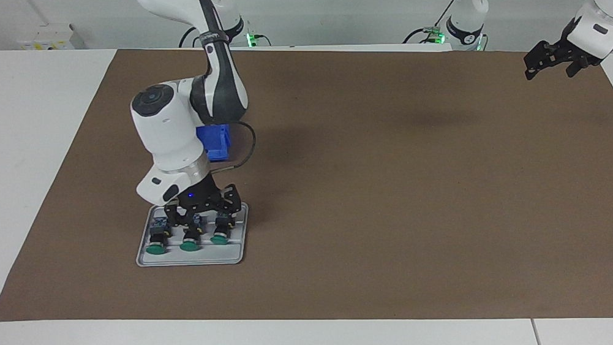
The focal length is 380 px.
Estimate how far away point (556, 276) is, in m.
0.842
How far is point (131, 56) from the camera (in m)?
1.211
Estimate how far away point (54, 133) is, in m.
1.037
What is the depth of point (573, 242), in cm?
88.7
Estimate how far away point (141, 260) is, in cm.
84.4
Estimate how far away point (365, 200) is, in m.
0.942
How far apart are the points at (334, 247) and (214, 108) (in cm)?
42.4
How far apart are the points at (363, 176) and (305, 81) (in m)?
0.370
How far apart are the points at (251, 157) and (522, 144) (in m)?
0.744
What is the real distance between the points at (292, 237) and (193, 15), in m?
0.526
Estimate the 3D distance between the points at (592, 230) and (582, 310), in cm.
19.7
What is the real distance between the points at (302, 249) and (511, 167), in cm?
57.9
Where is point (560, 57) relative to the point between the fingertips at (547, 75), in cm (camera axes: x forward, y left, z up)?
-8.1, 2.1, 2.4
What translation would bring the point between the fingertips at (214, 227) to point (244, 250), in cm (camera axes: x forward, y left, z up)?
3.5, -5.8, -6.4
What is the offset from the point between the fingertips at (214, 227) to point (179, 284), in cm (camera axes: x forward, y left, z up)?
-0.5, 7.4, -12.3
